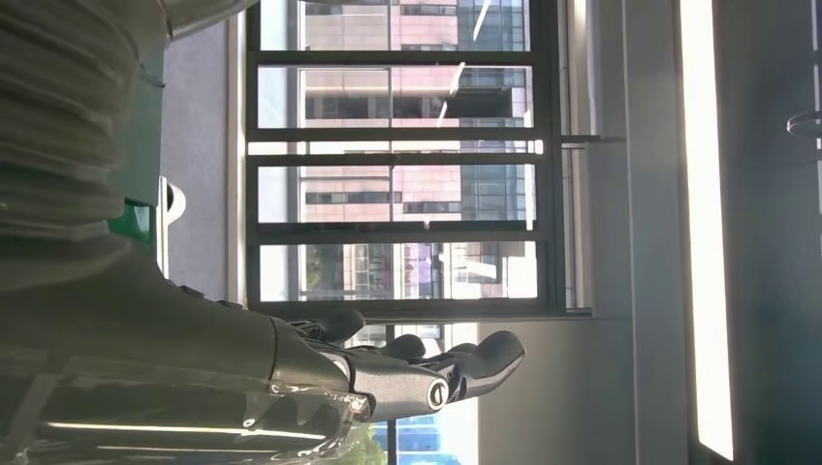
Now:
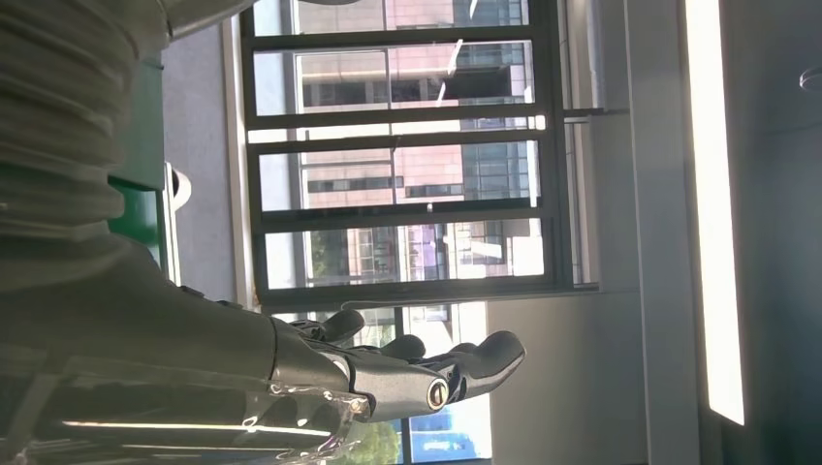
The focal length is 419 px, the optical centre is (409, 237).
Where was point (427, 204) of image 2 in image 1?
[424, 223]
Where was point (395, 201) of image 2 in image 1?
[391, 217]
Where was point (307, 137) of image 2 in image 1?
[308, 151]
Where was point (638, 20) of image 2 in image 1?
[636, 52]
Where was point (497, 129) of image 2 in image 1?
[497, 151]
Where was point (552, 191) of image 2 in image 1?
[547, 214]
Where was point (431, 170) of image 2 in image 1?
[430, 186]
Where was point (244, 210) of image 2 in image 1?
[240, 221]
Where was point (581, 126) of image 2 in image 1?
[578, 152]
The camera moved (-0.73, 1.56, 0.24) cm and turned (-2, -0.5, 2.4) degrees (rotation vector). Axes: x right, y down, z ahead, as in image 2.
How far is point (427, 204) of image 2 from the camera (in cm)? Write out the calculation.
Same point in image 1: (424, 223)
Lens distortion: small
Without the rotation = (424, 223) rotated by (2, 0.5, -2.4) degrees = (427, 208)
Shift in y = 208 - 204 = 4 px, too small to triangulate
Depth by eye ≈ 213.9 cm
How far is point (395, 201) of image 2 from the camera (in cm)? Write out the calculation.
Same point in image 1: (391, 217)
Lens distortion: small
Without the rotation = (391, 217) rotated by (2, 0.5, -2.4) degrees = (393, 203)
Shift in x = 393 - 395 = -2 px, too small to triangulate
Depth by eye ≈ 214.8 cm
